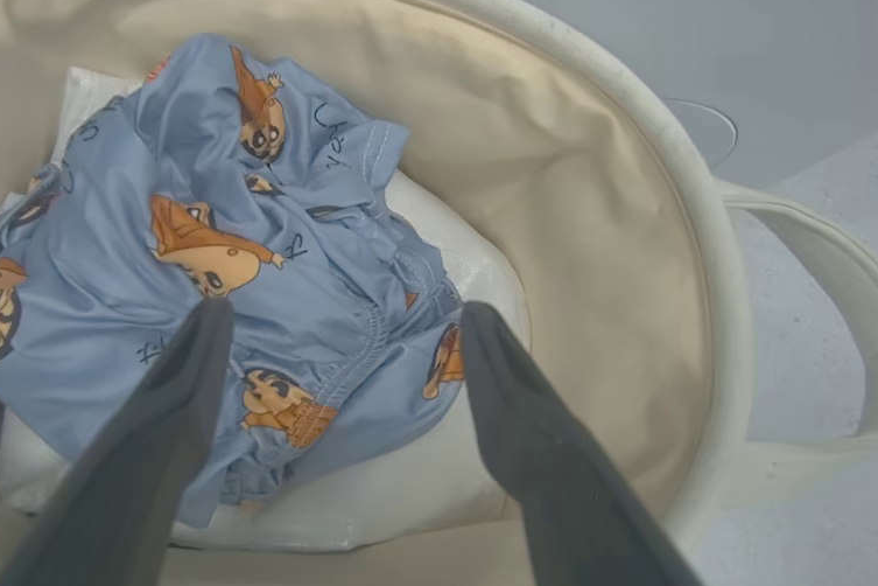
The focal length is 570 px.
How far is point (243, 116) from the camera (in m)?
0.23
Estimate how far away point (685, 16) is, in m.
0.24
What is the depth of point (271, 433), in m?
0.21
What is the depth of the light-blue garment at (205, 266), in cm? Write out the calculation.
True span ≈ 17.8 cm
Opposite edges: (71, 138), (395, 448)
Span in pixels = √((395 - 71)² + (448 - 138)²) = 448 px
Distance from the camera = focal length × true span / span in pixels = 570 × 17.8 / 448 = 22.6 cm
